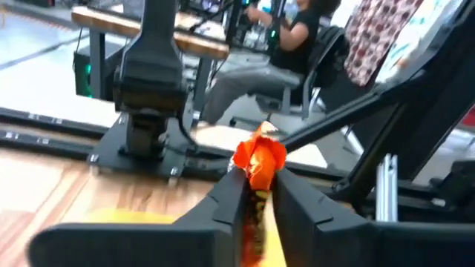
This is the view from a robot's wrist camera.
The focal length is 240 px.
In the left-right direction, the orange candy located at (258, 157) is displaced from the claw by 0.3 cm to the left.
